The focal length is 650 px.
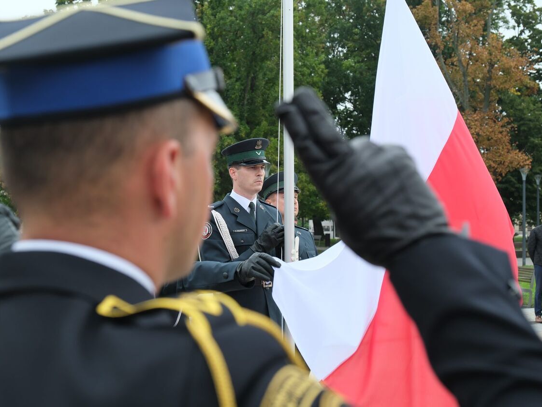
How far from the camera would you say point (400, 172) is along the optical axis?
95 cm

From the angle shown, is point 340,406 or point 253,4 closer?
point 340,406

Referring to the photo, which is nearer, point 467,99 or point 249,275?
point 249,275

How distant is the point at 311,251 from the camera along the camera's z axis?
19.5 feet

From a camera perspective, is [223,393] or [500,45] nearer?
[223,393]

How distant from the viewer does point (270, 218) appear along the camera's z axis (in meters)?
5.40

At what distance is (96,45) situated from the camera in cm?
88

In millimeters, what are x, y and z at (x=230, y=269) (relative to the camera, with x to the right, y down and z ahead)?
(-280, 453, 4495)

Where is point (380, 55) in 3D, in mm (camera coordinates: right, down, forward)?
(651, -879, 3911)

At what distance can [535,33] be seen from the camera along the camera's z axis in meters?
33.5

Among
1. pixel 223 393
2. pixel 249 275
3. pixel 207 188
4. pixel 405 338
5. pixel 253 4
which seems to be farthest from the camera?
pixel 253 4

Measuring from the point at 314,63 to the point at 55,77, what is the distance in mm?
24312

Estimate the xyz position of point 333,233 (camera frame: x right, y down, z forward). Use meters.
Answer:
(5.00, 2.44, 52.55)

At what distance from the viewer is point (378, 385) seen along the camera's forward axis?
9.77ft

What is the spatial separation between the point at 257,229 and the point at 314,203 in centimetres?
2366

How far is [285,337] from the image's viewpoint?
4620 mm

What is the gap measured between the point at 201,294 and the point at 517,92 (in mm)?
29166

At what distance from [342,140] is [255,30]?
73.6ft

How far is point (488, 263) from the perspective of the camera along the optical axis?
92 centimetres

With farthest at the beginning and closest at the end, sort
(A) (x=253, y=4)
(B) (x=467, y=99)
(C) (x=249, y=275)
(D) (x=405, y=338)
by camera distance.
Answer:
(B) (x=467, y=99) → (A) (x=253, y=4) → (C) (x=249, y=275) → (D) (x=405, y=338)

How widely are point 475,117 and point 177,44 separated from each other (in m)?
26.1

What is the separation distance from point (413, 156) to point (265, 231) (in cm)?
154

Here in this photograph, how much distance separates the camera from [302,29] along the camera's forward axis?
966 inches
